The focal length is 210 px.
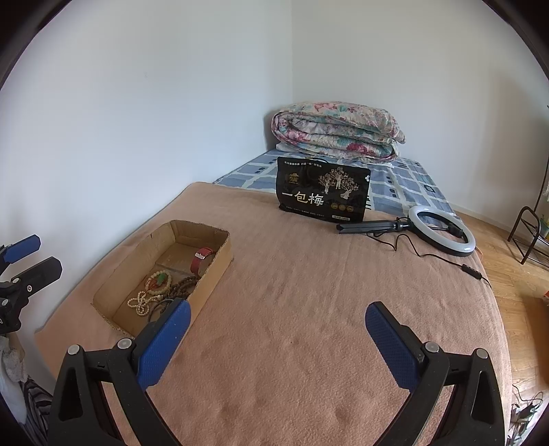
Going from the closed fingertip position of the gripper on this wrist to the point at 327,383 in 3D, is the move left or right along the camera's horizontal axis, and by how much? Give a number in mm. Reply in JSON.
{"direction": "right", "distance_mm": 67}

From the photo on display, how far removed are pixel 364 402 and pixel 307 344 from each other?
12.2 centimetres

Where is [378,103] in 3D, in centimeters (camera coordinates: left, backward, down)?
(-72.7, -115.3, -96.4)

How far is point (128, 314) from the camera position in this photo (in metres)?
0.292

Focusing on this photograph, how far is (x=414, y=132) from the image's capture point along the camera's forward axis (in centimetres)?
115.8

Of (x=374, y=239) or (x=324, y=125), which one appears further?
(x=324, y=125)

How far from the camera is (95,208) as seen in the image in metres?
0.381

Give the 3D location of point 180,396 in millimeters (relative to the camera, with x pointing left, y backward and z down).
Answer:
(128, -203, 212)

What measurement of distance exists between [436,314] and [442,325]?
0.083ft

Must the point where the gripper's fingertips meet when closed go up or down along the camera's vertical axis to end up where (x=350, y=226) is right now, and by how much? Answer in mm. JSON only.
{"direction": "up", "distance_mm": 66}

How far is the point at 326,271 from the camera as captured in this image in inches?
15.58

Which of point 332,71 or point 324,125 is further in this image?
point 332,71

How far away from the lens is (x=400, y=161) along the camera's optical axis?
1.178 metres

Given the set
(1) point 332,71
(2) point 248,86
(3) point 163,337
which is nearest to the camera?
(3) point 163,337

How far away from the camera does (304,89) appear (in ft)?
4.211

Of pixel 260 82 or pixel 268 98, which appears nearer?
pixel 260 82

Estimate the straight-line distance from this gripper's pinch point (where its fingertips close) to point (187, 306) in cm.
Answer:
5.6

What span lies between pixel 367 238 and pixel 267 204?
0.962ft

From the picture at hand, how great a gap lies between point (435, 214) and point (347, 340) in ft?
1.902

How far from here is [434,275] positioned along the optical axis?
36.7 centimetres

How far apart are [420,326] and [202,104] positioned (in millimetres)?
893

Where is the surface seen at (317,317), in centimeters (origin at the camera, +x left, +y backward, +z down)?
(-6.5, -31.5, 12.5)

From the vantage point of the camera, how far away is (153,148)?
1.671ft

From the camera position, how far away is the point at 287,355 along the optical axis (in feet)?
0.864

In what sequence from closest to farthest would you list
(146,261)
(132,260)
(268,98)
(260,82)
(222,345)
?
(222,345) → (132,260) → (146,261) → (260,82) → (268,98)

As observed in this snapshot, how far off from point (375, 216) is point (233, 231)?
1.261 ft

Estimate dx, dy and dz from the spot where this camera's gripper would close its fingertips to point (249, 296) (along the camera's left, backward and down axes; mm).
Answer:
(47, -220, 62)
